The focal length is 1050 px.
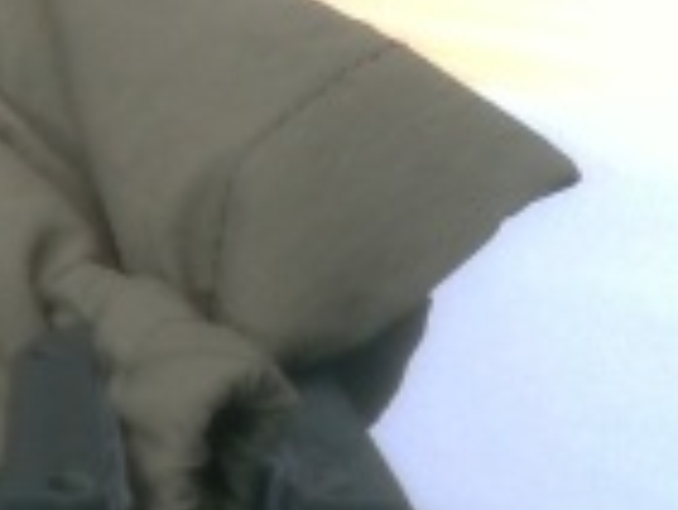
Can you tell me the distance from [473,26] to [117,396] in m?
0.312

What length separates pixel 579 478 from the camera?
0.263 meters

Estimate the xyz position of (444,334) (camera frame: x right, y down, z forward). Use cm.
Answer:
(2.6, 2.1, 29.3)

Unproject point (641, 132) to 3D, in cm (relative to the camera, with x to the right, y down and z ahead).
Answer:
(7.8, -3.2, 31.6)

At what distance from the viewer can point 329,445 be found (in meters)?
0.086

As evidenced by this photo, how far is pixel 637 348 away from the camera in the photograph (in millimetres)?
280

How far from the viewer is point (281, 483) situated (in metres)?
0.080

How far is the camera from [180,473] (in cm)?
8.1

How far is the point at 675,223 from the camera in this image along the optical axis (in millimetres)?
297

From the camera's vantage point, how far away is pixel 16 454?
0.249 feet

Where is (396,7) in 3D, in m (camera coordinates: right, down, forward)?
(0.017, -0.087, 0.393)

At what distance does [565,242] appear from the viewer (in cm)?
30.1

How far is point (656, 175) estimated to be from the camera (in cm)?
30.7
